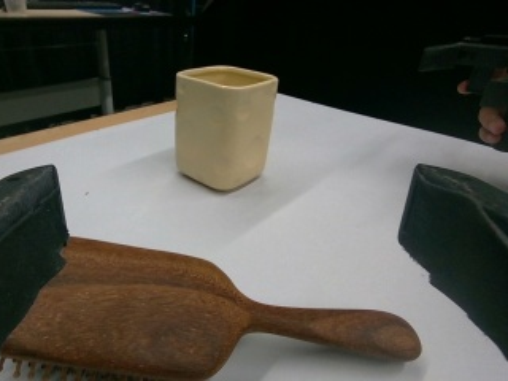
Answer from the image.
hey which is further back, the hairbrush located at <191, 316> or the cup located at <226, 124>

the cup

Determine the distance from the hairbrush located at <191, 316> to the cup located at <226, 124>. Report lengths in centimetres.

~19 cm

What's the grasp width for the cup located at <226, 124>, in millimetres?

~98 mm

